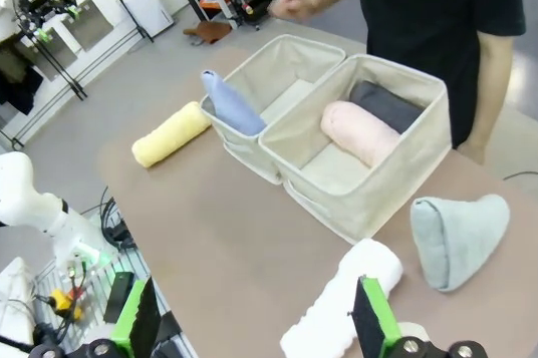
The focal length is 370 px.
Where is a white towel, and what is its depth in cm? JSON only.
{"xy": [315, 342], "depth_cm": 45.5}
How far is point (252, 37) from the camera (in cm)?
301.0
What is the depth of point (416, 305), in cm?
49.1
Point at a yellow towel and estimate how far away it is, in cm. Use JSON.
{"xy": [189, 121], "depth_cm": 91.5}
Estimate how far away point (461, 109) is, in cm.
70.7
